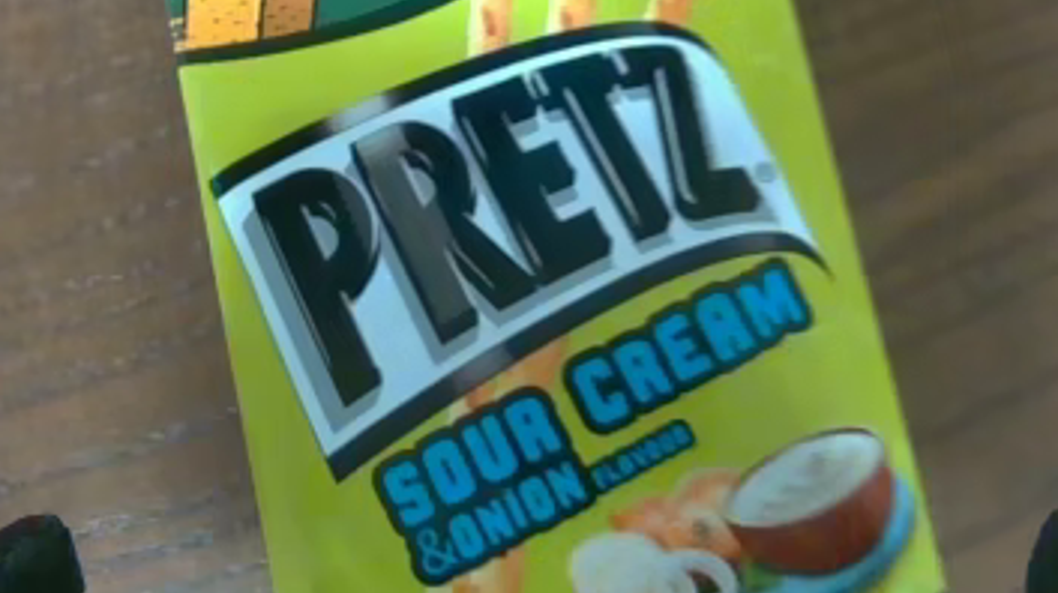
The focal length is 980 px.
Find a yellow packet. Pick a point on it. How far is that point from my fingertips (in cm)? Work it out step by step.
Where the fingertips would meet: at (537, 592), depth ≈ 9.5 cm
Yellow packet: at (603, 564), depth ≈ 10.6 cm
Forward = object depth - fingertip depth = 10.6 - 9.5 = 1.1 cm
Right of the fingertips ≈ 0.7 cm
Down from the fingertips ≈ 0.1 cm
Straight-line distance = sqrt(forward^2 + right^2 + down^2) = sqrt(1.1^2 + 0.7^2 + 0.1^2) = 1.3 cm
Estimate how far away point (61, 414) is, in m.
0.14
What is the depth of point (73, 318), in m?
0.14
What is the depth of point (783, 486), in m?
0.11
